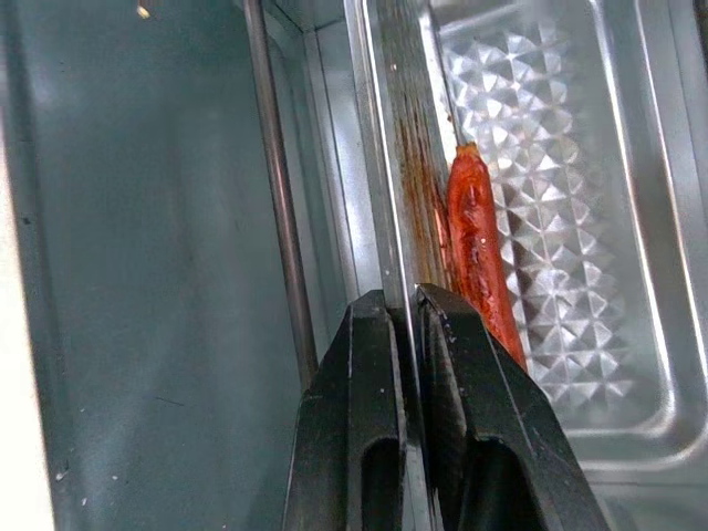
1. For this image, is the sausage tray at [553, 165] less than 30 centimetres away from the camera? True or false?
True
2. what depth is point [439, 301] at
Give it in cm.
8.0
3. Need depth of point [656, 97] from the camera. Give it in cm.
18.2
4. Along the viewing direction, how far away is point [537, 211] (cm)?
20.4
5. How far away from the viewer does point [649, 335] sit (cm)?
19.3
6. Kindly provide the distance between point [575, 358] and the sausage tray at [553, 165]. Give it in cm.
9.0
